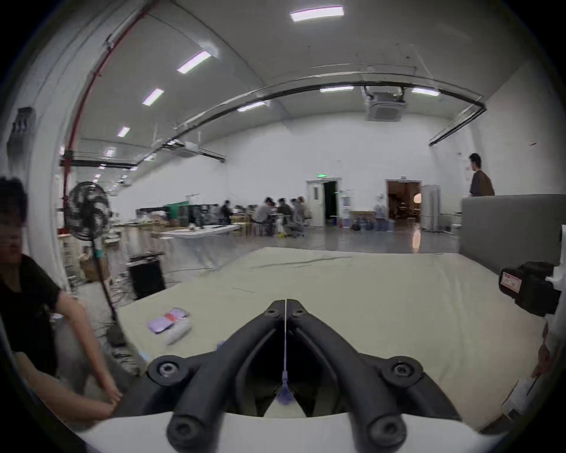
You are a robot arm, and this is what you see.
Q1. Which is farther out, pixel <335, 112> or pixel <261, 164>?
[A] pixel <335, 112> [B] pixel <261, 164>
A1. B

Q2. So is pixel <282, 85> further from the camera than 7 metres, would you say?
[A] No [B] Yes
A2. A

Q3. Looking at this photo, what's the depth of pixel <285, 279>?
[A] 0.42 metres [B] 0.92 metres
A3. B

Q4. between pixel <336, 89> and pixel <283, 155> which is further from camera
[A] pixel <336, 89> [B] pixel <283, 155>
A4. B

